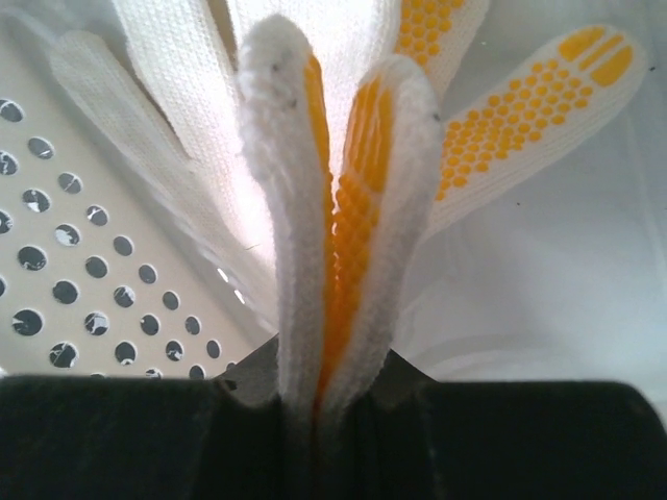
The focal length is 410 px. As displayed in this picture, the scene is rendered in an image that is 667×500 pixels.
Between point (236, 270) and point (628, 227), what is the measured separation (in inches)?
5.88

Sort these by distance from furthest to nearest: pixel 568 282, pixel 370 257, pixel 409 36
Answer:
pixel 568 282, pixel 409 36, pixel 370 257

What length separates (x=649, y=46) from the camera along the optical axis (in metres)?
0.112

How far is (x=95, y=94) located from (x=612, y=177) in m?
0.180

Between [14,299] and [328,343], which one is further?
[14,299]

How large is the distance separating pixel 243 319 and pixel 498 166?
0.138 metres

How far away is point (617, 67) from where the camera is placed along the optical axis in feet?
0.345

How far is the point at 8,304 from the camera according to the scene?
123 millimetres

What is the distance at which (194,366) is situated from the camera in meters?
0.174

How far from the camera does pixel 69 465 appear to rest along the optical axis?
0.095 ft

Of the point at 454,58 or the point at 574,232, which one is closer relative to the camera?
the point at 454,58

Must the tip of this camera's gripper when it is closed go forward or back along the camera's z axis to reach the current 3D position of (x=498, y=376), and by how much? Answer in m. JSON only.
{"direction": "forward", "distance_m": 0.045}

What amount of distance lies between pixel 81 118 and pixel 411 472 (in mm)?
180

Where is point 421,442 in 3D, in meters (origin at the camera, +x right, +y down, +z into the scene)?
(0.007, 0.014, 0.031)

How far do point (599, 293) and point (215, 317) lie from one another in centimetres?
16.5

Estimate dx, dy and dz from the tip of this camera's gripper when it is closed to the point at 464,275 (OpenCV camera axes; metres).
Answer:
(0.056, -0.011, 0.019)

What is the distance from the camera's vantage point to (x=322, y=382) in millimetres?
72

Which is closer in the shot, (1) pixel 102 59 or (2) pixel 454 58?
(2) pixel 454 58

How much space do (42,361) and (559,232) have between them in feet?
0.595

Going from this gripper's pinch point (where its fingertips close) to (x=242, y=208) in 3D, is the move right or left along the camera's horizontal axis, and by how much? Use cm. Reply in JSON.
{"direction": "left", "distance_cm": 3.1}

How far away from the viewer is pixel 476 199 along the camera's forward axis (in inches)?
4.71

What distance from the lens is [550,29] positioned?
11.1 centimetres

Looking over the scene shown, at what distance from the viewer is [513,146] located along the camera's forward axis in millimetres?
114

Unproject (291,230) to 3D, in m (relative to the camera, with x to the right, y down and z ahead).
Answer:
(-0.007, -0.004, 0.063)

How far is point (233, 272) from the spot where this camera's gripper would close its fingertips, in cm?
4.6

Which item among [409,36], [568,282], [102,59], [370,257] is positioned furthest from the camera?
[568,282]

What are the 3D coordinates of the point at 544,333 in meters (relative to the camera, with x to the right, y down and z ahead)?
(0.091, 0.035, 0.176)
